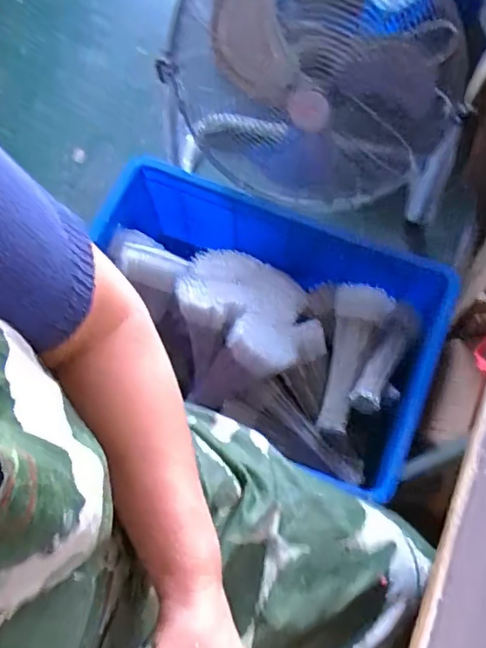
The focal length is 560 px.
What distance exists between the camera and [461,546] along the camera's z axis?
1.225ft

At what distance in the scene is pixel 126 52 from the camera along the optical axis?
56.44 inches

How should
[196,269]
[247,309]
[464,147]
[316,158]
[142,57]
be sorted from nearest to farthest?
1. [247,309]
2. [196,269]
3. [464,147]
4. [316,158]
5. [142,57]

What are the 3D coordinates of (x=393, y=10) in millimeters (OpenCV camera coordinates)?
(251, -513, 952)

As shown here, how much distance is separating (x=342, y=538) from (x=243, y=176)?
0.911 m

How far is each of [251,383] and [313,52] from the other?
0.571m

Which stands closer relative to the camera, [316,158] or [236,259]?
[236,259]

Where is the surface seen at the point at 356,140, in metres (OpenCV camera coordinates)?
(0.222, -0.352, 1.103)

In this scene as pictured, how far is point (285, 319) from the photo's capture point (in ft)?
2.916

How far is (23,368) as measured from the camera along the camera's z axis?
0.921 feet

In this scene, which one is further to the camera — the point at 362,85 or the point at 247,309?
the point at 362,85

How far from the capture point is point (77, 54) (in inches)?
60.92

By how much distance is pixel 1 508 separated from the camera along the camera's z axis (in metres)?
0.153

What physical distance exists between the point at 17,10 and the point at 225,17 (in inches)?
35.77

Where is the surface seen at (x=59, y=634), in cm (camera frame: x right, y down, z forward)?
(-9.1, 15.5, 27.4)

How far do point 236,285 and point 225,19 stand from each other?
443 millimetres

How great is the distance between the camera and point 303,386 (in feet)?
2.983

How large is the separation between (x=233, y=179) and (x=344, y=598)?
95.5cm

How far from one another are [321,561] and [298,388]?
46.7cm

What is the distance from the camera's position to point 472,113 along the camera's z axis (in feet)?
3.216

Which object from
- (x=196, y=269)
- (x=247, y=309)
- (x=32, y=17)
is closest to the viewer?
(x=247, y=309)

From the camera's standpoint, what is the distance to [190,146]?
1226mm

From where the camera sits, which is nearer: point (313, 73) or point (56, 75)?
point (313, 73)
